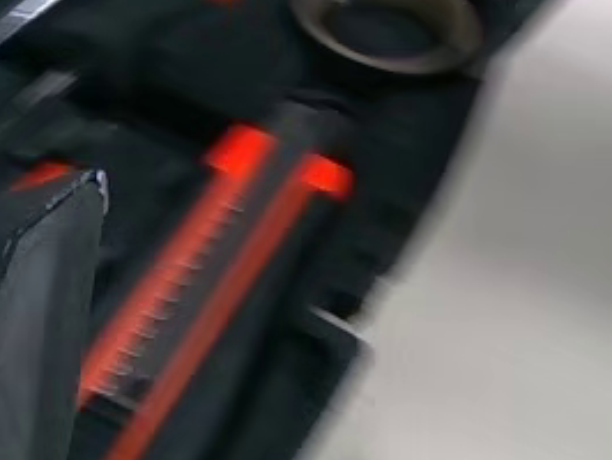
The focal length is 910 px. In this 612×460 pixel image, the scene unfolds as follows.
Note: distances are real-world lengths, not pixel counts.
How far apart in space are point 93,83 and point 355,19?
0.078 meters

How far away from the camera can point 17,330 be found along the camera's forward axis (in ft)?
0.245

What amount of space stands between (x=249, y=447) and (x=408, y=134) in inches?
3.62

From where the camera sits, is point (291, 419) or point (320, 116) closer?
point (291, 419)

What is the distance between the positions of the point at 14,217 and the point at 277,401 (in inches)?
4.08

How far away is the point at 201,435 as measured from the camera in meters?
0.162

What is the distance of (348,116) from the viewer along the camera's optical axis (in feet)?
0.740

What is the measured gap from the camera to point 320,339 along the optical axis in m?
0.185

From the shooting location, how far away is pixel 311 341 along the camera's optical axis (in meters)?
0.185

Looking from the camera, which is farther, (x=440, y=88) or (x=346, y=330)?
(x=440, y=88)

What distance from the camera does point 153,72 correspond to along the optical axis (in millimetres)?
223

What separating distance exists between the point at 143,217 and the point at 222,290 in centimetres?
2.6

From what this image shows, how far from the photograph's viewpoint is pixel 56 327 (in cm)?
8.5

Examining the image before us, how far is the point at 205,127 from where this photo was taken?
219 mm

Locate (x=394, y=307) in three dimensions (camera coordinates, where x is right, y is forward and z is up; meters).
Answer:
(0.020, 0.209, -0.017)

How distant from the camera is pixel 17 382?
0.241ft

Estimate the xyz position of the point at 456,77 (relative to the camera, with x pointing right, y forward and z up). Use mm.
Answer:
(40, 242, 42)

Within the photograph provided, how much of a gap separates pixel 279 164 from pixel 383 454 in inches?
2.72

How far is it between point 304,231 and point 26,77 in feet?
0.254

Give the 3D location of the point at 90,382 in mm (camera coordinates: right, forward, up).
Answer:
(-40, 168, -28)
